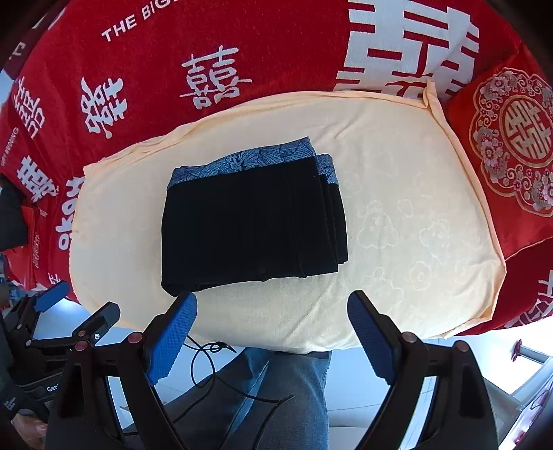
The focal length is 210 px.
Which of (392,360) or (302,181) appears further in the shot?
(302,181)

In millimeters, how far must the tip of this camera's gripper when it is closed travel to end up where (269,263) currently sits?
140

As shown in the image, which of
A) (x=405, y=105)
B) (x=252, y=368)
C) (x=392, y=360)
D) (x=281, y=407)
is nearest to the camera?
(x=392, y=360)

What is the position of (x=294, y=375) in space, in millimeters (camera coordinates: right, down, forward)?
(42, 257, 333)

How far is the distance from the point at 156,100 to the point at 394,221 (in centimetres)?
57.3

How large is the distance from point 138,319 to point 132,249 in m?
0.162

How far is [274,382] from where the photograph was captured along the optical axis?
32.7 centimetres

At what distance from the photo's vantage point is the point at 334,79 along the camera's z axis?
0.344m

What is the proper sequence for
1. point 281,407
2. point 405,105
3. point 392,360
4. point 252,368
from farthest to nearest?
1. point 252,368
2. point 405,105
3. point 281,407
4. point 392,360

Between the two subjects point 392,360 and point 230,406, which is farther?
point 230,406

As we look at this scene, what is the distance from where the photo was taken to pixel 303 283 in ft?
1.070

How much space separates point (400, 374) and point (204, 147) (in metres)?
0.495

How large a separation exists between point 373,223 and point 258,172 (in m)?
0.199

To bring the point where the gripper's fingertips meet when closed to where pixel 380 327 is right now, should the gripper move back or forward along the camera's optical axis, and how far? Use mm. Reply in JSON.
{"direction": "back", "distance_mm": 53}

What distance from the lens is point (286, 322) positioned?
33.3cm

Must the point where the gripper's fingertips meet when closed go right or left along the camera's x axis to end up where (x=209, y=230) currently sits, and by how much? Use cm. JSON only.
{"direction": "left", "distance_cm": 9.1}

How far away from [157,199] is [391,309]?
51.1cm

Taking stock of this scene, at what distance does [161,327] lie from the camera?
0.255 ft

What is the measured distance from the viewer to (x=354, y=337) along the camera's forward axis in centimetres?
31.7

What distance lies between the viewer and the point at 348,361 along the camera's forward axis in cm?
82.7

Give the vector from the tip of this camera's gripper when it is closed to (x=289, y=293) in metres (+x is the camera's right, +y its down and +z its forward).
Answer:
(0.028, 0.055, 0.202)

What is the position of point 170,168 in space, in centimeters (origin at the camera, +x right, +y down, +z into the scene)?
(-23.7, -15.7, 44.2)

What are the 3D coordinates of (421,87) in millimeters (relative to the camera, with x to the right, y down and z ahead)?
(348, -341, 307)

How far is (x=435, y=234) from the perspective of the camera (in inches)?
11.46

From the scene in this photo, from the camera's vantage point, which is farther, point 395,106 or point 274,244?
point 395,106

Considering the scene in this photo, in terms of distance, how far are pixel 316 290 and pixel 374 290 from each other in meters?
0.093

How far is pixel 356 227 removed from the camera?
32.1 cm
